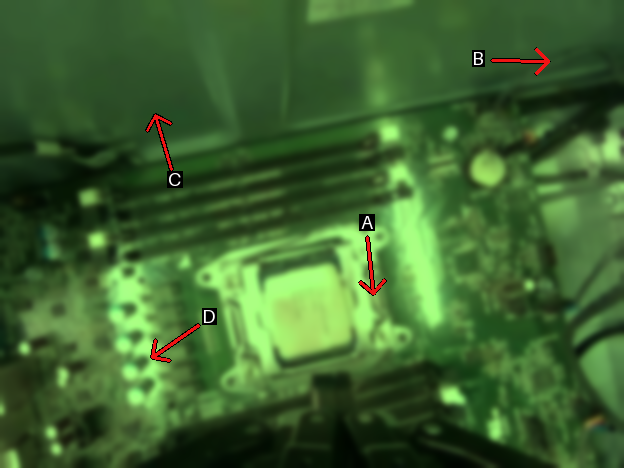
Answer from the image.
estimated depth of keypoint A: 20.2 centimetres
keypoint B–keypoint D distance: 24.1 centimetres
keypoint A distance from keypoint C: 13.2 centimetres
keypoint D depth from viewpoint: 19.6 centimetres
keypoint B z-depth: 18.1 centimetres
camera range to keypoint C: 14.9 centimetres
